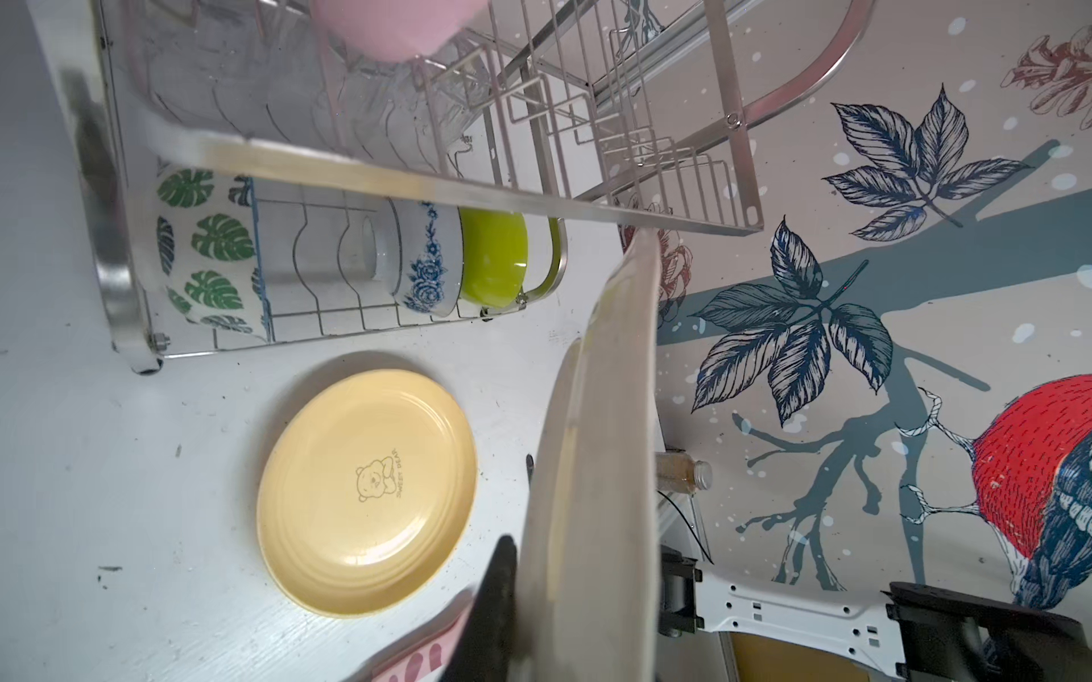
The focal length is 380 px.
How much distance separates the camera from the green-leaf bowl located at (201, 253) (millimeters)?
around 198 millimeters
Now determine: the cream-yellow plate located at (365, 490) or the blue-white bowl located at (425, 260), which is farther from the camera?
the cream-yellow plate
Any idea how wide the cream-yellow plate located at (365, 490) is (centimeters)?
around 19.6 centimeters
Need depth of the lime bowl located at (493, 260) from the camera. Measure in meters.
around 0.346 meters
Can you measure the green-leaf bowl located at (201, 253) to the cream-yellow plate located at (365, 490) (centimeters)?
around 24.3 centimeters
